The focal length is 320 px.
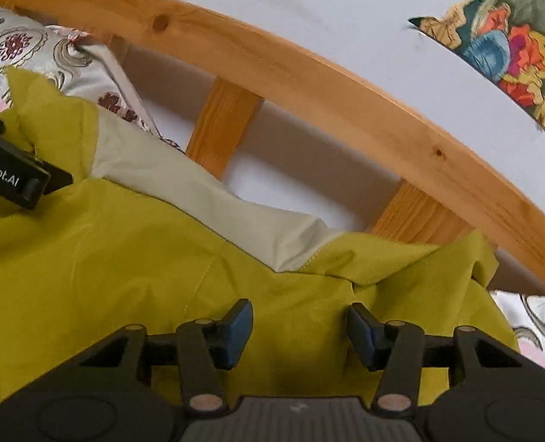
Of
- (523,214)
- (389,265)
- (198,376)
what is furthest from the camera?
(523,214)

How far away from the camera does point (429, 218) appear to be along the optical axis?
0.864ft

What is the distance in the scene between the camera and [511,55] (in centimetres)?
24.3

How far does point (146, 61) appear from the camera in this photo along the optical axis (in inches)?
11.13

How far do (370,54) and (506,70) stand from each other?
0.513 feet

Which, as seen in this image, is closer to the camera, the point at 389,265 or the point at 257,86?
the point at 389,265

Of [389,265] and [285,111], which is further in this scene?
[285,111]

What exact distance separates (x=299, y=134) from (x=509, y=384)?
0.270m

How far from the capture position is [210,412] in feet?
0.173

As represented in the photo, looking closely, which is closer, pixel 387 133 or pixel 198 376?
pixel 198 376

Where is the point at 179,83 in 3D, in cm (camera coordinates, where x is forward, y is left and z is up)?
(28.8, 9.5, 13.7)

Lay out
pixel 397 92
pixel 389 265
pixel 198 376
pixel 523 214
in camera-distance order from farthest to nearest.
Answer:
1. pixel 397 92
2. pixel 523 214
3. pixel 389 265
4. pixel 198 376

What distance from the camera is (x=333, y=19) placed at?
0.280 m

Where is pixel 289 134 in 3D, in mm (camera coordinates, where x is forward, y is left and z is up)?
(292, -16, 81)

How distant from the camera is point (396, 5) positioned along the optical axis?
0.849 feet

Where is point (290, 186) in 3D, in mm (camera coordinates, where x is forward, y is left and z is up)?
(326, -18, 36)

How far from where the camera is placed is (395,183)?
28.3 centimetres

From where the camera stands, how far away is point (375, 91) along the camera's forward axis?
0.237 m

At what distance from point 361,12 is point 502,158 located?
0.729ft

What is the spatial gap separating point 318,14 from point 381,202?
0.208m

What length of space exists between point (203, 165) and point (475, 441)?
0.933 feet

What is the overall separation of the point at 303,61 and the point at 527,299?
28.0 cm

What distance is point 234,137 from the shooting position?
10.84 inches
